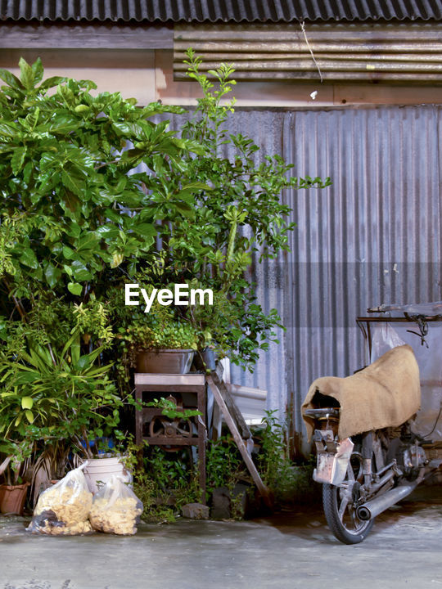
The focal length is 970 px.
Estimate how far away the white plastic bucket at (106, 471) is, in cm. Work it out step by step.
Opposite edges: (86, 481), (129, 469)
Actual span ≈ 28.1 cm
Span in pixels = √((129 − 86)² + (481 − 469)²) = 45 px
Distance from the camera = focal length × actual span ÷ span in pixels = 970 × 28.1 ÷ 45 = 605.7 cm
